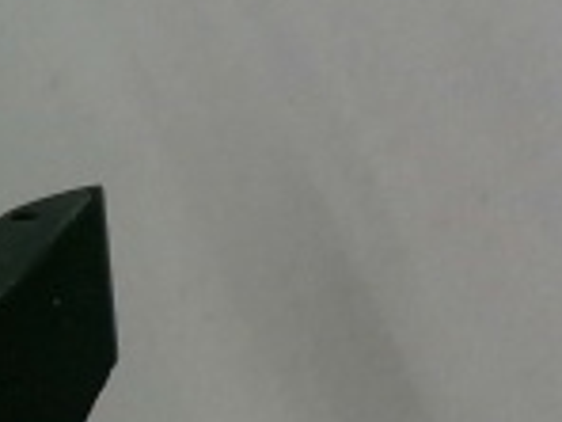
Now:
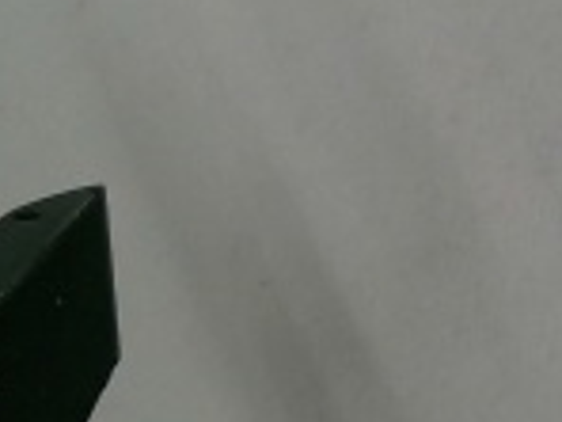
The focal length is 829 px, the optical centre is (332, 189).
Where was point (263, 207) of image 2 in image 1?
[207, 254]
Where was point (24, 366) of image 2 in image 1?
on the gripper
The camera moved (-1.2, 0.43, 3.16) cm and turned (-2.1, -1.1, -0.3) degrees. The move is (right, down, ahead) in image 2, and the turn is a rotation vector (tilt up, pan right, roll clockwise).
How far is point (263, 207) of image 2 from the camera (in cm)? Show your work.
In image 1: (207, 254)
Lens distortion: small
With the camera's turn undone = (207, 254) rotated by (2.1, 1.1, 0.3) degrees = (223, 223)
Shift in x = 223 - 263 = -40 px
Pixels from centre = 223 - 332 = -109 px
Depth = (focal length · move right - pixels from centre · move ahead) / shift = (829 · (-1.2) - (-109) · 3.16) / (-40) = (-994.8 - (-344.44)) / (-40) = -650.36 / (-40) = 16.3 cm
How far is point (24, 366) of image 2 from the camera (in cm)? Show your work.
In image 1: it moves with the camera, so can't triangulate
Depth ≈ 7.7 cm
